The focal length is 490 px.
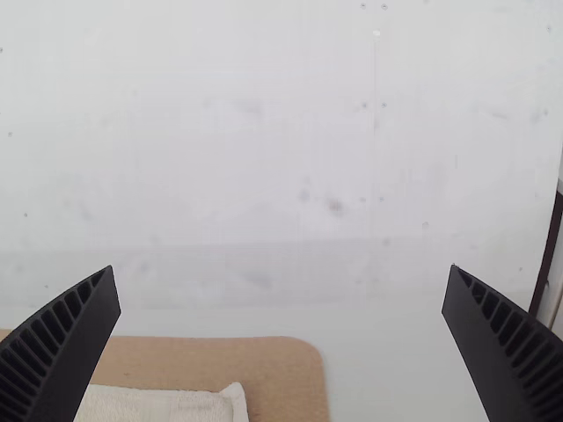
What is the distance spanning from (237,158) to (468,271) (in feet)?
1.440

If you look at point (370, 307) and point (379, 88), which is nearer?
point (370, 307)

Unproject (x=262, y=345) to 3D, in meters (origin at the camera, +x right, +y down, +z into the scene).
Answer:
(-0.024, 0.119, 0.451)

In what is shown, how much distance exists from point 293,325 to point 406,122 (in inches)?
13.52

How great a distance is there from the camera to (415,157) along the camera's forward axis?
0.685m

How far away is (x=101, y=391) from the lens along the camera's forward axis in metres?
0.386

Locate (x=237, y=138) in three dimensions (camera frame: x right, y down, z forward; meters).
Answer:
(-0.069, -0.115, 0.660)

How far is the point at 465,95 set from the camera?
0.639 m

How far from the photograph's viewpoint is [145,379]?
406 mm

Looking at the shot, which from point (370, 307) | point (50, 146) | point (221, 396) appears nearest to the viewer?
point (221, 396)

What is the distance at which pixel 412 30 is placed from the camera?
593 mm

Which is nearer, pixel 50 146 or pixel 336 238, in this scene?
pixel 50 146

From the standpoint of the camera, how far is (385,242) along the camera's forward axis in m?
0.753

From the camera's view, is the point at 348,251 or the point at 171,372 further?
the point at 348,251

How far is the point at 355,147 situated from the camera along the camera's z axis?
0.674 meters

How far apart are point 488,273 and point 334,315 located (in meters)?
0.432

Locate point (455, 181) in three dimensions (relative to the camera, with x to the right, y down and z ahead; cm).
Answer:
(25.7, -6.2, 70.5)

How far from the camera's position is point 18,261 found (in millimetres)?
742

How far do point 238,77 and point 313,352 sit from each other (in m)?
0.373

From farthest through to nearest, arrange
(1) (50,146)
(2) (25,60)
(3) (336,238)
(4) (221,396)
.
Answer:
(3) (336,238), (1) (50,146), (2) (25,60), (4) (221,396)

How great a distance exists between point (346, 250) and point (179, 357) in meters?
0.384

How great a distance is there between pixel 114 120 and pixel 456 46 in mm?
493

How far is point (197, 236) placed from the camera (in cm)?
73.4
